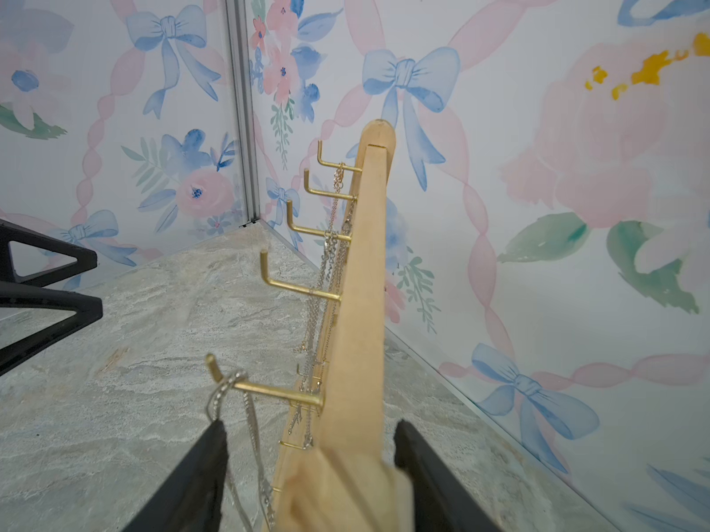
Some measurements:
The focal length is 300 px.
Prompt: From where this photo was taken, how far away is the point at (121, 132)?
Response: 51.9cm

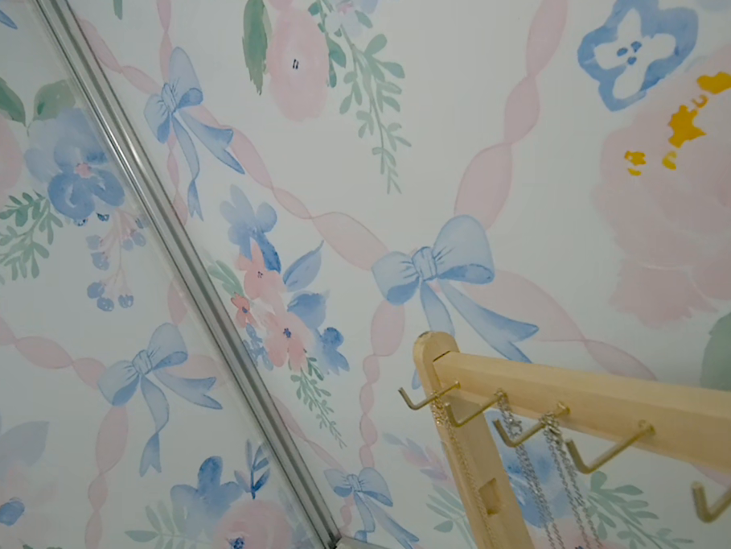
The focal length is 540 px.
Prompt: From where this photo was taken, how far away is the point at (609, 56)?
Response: 38.5cm

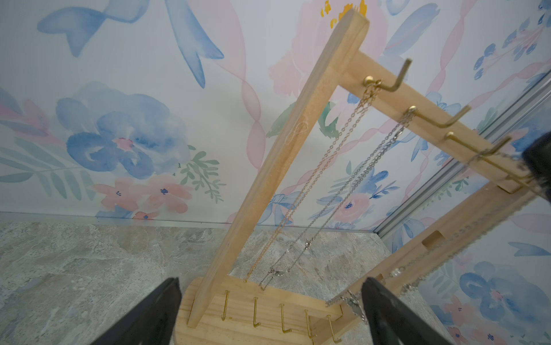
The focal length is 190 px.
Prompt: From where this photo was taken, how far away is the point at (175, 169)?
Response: 32.8cm

